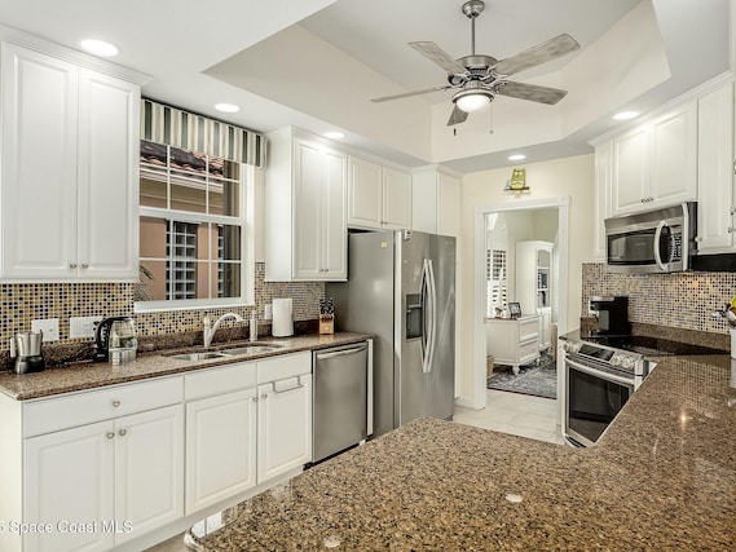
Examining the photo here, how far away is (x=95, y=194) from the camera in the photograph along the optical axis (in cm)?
237

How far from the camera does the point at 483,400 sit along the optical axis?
4.84 meters

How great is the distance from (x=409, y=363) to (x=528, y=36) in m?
2.64

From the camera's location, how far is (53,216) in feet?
7.31

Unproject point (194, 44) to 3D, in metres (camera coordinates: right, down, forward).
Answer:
(-0.85, -1.14, 2.21)

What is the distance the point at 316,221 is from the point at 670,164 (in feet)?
8.18

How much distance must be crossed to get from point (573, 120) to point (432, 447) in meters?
3.22

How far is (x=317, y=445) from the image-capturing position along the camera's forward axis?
3.19m

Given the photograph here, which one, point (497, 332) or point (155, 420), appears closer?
point (155, 420)

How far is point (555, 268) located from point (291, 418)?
6.92 metres

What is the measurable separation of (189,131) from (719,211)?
3.32 metres

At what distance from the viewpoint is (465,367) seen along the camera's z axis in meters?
4.88

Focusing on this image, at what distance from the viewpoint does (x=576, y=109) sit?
11.4 ft

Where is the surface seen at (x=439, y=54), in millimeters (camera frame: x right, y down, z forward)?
(360, -1116, 2259)

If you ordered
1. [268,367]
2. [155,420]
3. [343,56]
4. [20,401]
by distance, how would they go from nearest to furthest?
[20,401] → [155,420] → [268,367] → [343,56]

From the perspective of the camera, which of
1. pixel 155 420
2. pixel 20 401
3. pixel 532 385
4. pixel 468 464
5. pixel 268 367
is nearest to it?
pixel 468 464

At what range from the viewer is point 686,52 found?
226 cm

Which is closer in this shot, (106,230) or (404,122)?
(106,230)

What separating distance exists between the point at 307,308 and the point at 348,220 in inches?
33.3

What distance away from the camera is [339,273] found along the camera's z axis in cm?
380

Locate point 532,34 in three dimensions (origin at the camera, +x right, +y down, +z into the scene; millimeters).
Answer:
(1157, -1702, 3146)

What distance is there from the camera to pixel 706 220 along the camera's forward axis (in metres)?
2.65

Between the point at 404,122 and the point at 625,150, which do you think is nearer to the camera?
the point at 625,150
